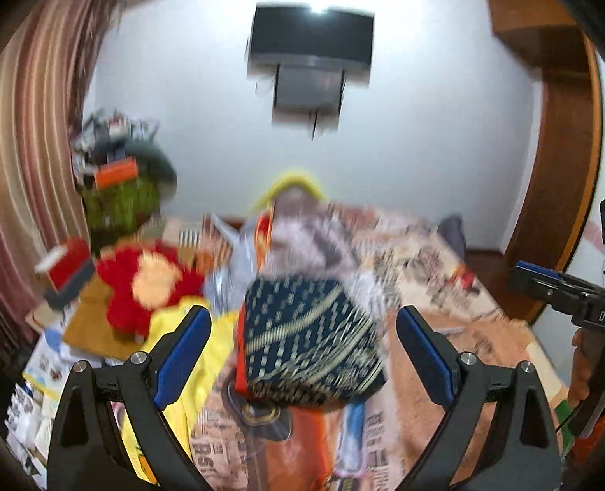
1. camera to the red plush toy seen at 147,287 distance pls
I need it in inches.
18.5 inches
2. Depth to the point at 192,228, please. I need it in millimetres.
981 millimetres
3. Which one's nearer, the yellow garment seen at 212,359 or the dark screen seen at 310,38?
The yellow garment
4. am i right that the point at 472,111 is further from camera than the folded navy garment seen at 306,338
Yes
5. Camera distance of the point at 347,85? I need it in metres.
1.224 metres
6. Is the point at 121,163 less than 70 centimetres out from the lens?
No
